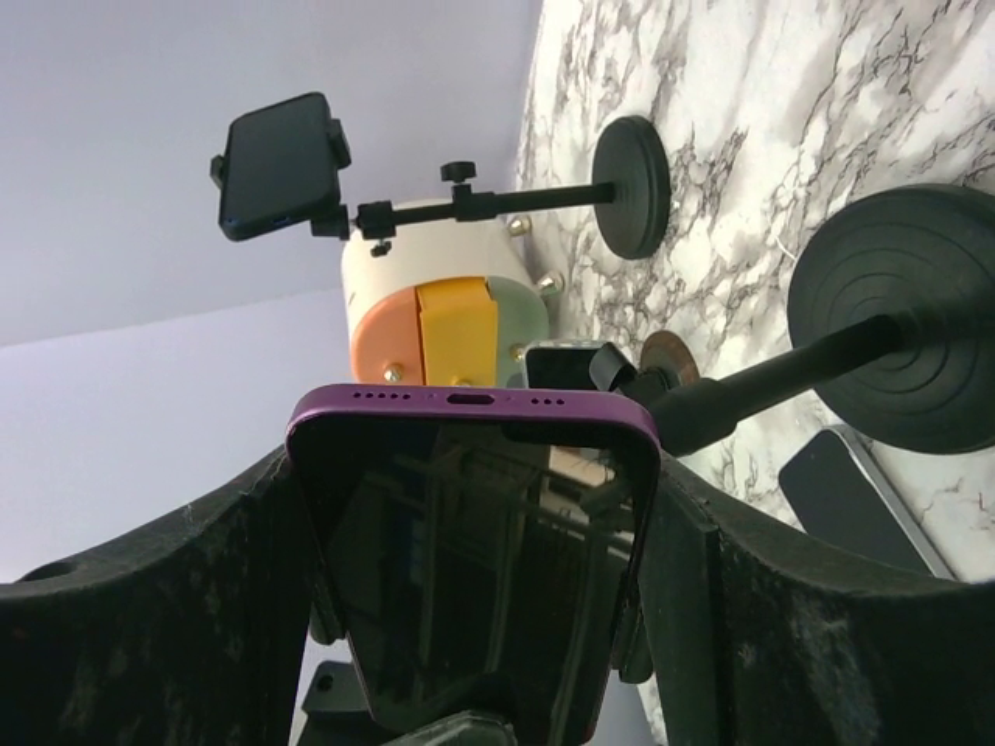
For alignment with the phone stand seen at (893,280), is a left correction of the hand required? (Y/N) N.
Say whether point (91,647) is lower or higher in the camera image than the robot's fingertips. Lower.
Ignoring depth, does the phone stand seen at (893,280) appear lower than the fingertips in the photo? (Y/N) N.
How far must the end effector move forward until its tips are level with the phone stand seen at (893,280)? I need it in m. 0.108
